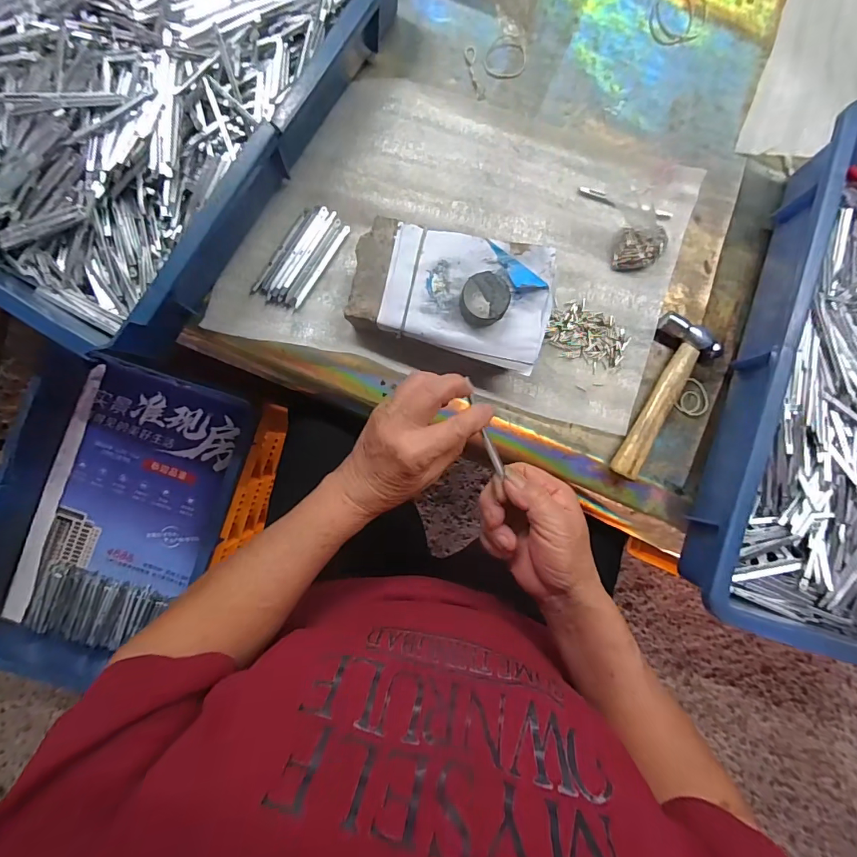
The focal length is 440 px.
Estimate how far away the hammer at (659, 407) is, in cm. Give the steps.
Opposite edges: (707, 329), (610, 470)
True size across the line of sight ≈ 15.9 cm
Apparent size = √((707 − 610)² + (470 − 329)²) = 171 px
Depth = focal length × true size ÷ apparent size = 440 × 15.9 ÷ 171 = 40.9 cm
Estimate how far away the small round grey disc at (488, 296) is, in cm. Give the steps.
Opposite edges: (484, 271), (484, 328)
True size across the line of sight ≈ 4.6 cm
Apparent size = 328 − 271 = 57 px
Depth = focal length × true size ÷ apparent size = 440 × 4.6 ÷ 57 = 35.5 cm
